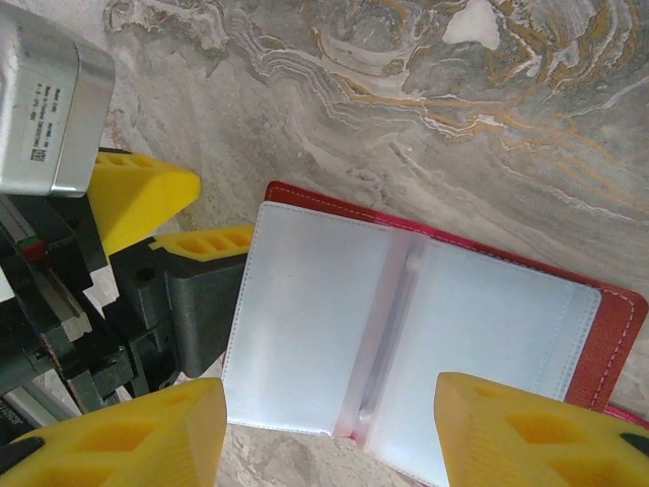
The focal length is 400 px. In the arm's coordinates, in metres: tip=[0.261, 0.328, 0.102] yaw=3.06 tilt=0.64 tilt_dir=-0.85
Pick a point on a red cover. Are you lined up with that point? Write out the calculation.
Red cover: at (621, 315)
Where the gripper would land if lowered straight down: (421, 324)
Offset right in the picture ~ 0.070 m
Offset up in the picture ~ 0.009 m
Picture right, in the arm's axes = (cos(yaw), sin(yaw)) = (cos(3.06), sin(3.06)) = (-0.997, 0.082)
Picture up, in the arm's axes = (-sin(yaw), cos(yaw)) = (-0.082, -0.997)
Move = offset right * picture right + offset up * picture up = 0.070 * (-0.997, 0.082) + 0.009 * (-0.082, -0.997) = (-0.071, -0.003) m
New position = tip + move = (0.261, 0.328) + (-0.071, -0.003) = (0.190, 0.325) m
Distance to move = sqrt((-0.071)**2 + (-0.003)**2) = 0.071 m
Lined up (within 0.02 m)? 0.071 >= 0.02, so no
